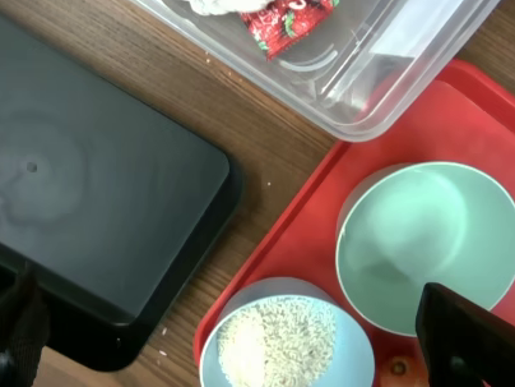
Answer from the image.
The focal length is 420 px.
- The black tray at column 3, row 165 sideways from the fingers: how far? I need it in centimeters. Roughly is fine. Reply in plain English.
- Measured left/right from the fingertips, the black tray at column 3, row 165 sits 17 centimeters left.
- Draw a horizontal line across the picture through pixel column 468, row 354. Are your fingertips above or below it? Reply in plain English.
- In the picture, the fingertips are above pixel column 468, row 354.
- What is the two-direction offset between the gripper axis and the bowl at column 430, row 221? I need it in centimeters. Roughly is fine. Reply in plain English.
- Aligning the claw with the bowl at column 430, row 221 in the gripper's frame takes 15 centimeters right and 10 centimeters down.
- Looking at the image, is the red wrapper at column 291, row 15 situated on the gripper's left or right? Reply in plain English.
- Relative to the end effector, the red wrapper at column 291, row 15 falls on the right.
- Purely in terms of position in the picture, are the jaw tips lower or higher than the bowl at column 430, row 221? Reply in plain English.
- In the picture, the jaw tips appear lower than the bowl at column 430, row 221.
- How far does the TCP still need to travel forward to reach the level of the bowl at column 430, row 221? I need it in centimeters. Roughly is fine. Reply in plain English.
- Measured along the approach axis, the fingertips are short of the bowl at column 430, row 221 by 18 centimeters.
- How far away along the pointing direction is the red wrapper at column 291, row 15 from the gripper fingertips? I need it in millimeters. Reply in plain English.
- Moving straight along its axis, the tool tip reaches the level of the red wrapper at column 291, row 15 after 199 millimeters.
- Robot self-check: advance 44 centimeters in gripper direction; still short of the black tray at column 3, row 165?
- No.
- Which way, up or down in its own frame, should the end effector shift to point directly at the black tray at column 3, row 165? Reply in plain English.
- In the gripper's frame, pointing straight at the black tray at column 3, row 165 requires the gripper to move down.
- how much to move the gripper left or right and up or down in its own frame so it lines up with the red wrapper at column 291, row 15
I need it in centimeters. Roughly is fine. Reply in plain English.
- The in-plane displacement from the gripper axis to the red wrapper at column 291, row 15 amounts to 4 centimeters right and 4 centimeters up.
